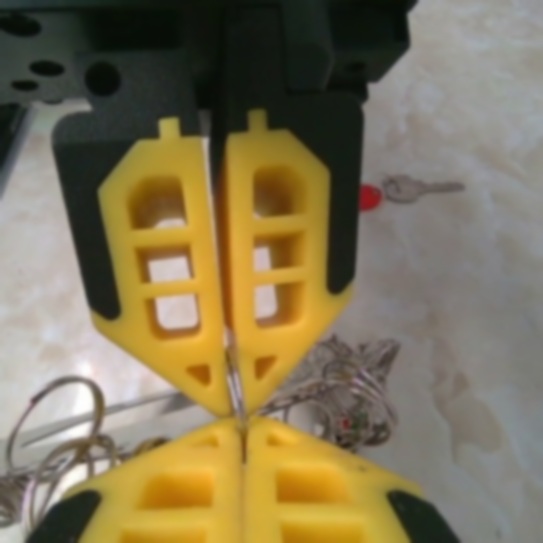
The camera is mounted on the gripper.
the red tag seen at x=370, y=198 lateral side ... Right
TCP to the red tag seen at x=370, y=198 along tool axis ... 22.3 cm
